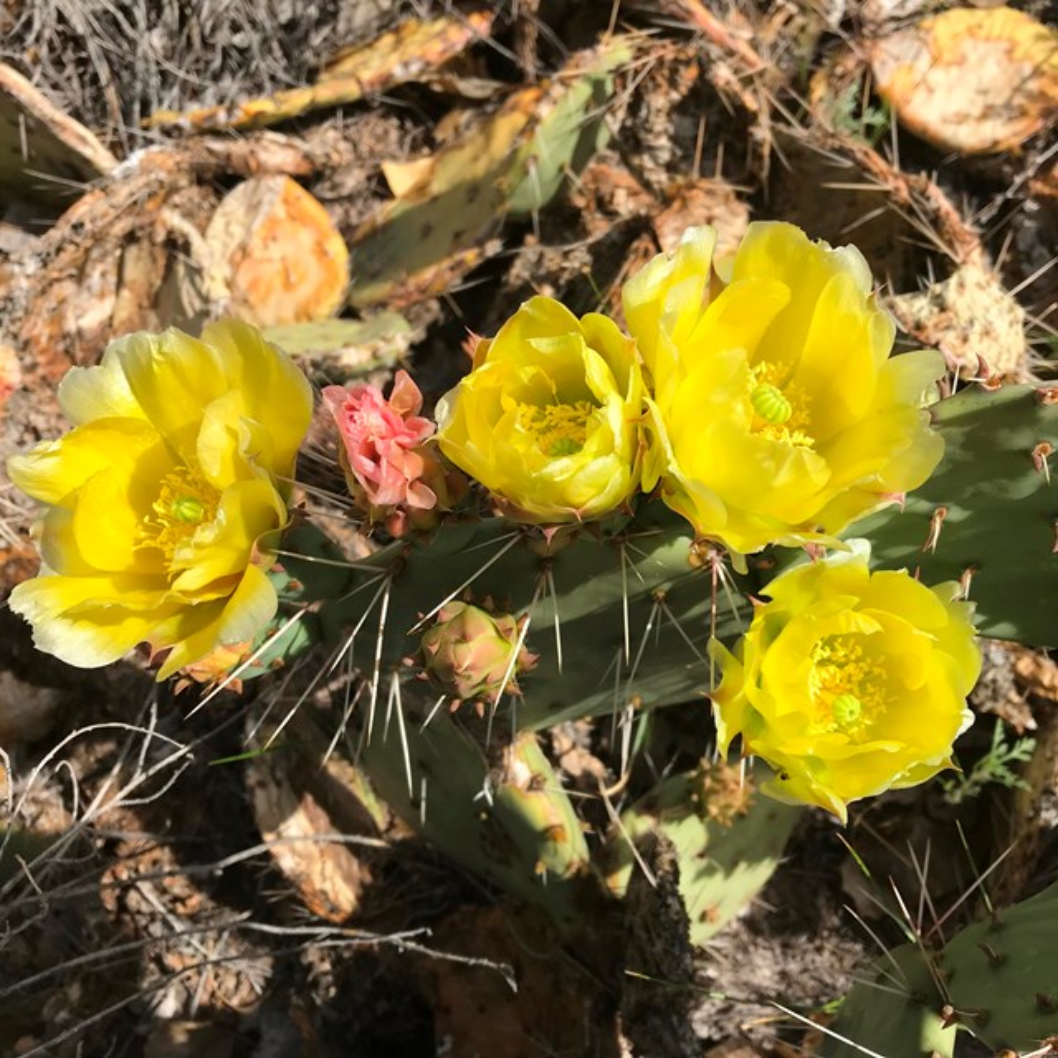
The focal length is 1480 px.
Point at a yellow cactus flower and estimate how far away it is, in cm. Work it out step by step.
Pixel: (164, 496)
Edge pixels: (91, 665), (237, 324)
Apparent size = sqrt((237 - 91)**2 + (665 - 324)**2) = 371 px
Actual size ~ 9.0 cm
Depth = focal length * actual size / apparent size = 1480 * 9.0 / 371 = 35.9 cm
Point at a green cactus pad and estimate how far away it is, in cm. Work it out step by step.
Pixel: (581, 604)
Edge pixels: (326, 597), (739, 627)
Apparent size = sqrt((739 - 326)**2 + (627 - 597)**2) = 414 px
Actual size ~ 11.2 cm
Depth = focal length * actual size / apparent size = 1480 * 11.2 / 414 = 40.0 cm
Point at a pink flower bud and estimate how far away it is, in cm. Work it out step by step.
Pixel: (384, 445)
Edge pixels: (362, 382), (409, 509)
Apparent size = sqrt((409 - 362)**2 + (509 - 382)**2) = 135 px
Actual size ~ 3.2 cm
Depth = focal length * actual size / apparent size = 1480 * 3.2 / 135 = 35.1 cm
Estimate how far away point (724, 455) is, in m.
0.317
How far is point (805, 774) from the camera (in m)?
0.334
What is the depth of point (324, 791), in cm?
54.5
